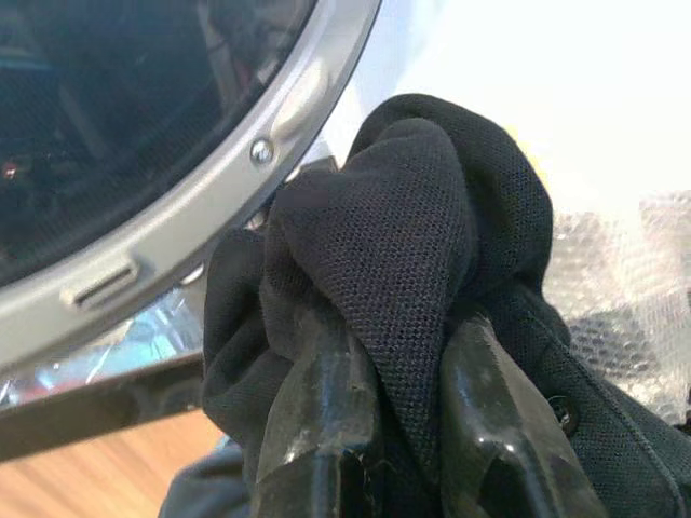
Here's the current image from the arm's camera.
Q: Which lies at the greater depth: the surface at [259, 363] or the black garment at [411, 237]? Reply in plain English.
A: Checking the surface at [259, 363] against the black garment at [411, 237], the farther from the camera turns out to be the surface at [259, 363].
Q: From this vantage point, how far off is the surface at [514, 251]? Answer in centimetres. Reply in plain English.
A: From the lens, the surface at [514, 251] is about 9.7cm away.
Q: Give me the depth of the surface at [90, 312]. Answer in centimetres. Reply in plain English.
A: The surface at [90, 312] appears at a camera distance of 13.9cm.
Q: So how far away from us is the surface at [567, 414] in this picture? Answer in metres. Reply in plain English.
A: The distance between the lens and the surface at [567, 414] is 0.088m.
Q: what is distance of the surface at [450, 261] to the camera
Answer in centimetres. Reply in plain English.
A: The surface at [450, 261] appears at a camera distance of 7.5cm.
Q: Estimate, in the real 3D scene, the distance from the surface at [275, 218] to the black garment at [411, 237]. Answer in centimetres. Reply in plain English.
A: The direct distance between the surface at [275, 218] and the black garment at [411, 237] works out to 3.1cm.
